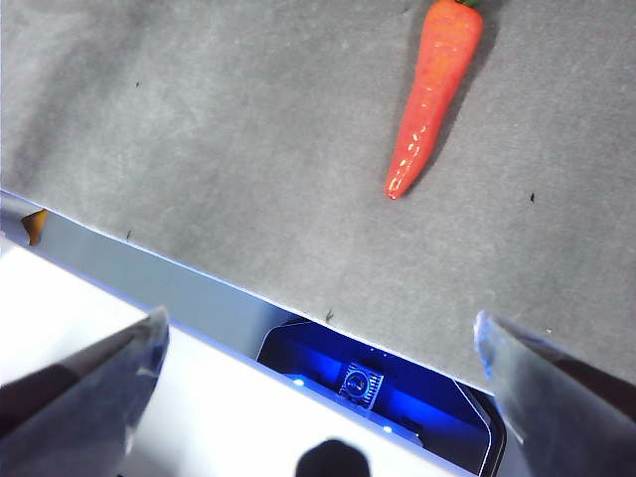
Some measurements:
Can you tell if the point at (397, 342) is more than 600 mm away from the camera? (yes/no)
no

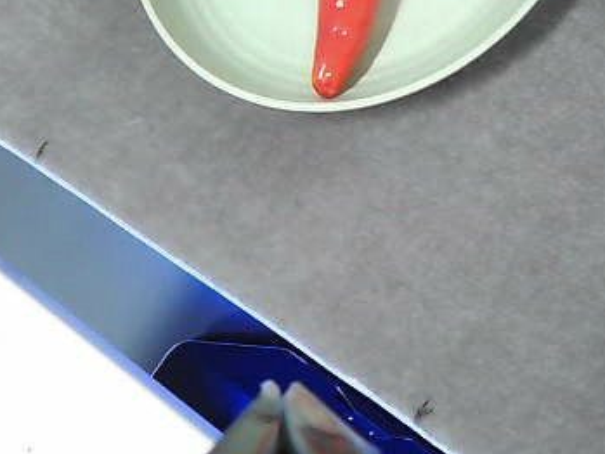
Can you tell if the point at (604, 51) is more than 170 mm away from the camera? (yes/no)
yes

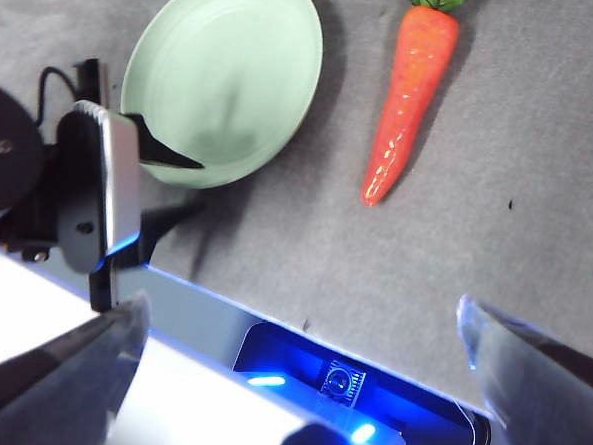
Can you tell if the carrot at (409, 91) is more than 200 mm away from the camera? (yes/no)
yes

